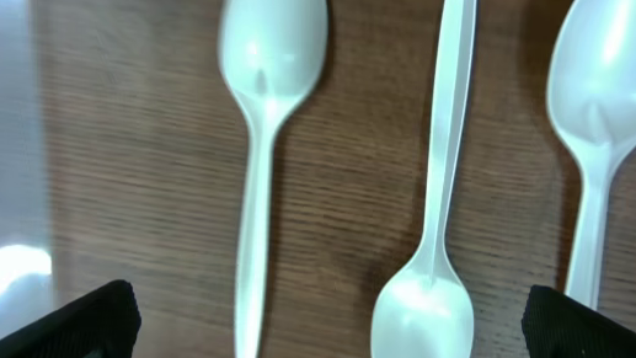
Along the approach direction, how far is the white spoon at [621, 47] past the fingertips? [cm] around 4.8 cm
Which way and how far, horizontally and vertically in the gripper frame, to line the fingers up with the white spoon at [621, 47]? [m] right 0.086 m; up 0.052 m
